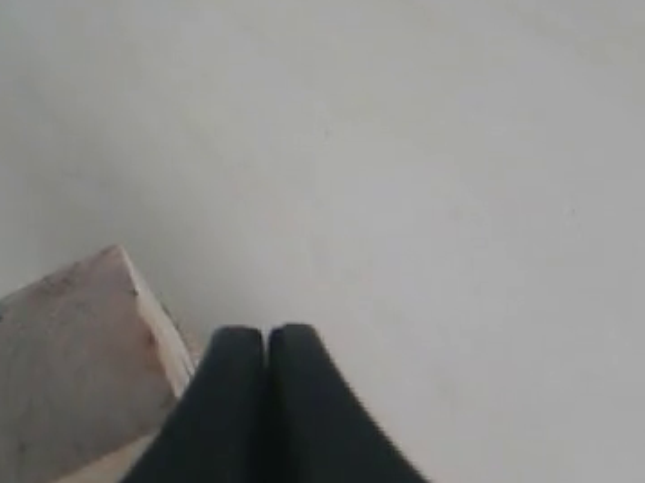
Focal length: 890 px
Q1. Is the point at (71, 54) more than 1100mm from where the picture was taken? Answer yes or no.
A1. No

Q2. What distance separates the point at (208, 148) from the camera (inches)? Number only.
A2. 19.2

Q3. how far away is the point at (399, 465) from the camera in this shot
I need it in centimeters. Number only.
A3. 8.6

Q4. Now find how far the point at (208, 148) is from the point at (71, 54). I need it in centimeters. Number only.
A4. 14.6

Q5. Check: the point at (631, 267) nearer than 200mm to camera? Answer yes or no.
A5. No

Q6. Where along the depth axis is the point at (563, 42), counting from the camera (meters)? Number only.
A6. 0.472

